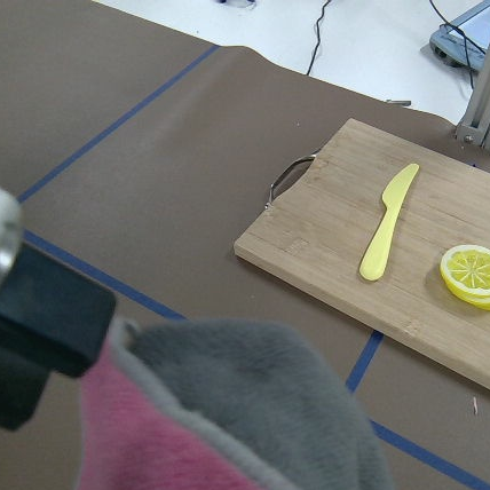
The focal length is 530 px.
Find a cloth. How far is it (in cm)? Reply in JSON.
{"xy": [228, 441], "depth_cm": 13.9}
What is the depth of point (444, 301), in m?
0.467
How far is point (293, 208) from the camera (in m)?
0.533
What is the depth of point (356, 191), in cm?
54.9
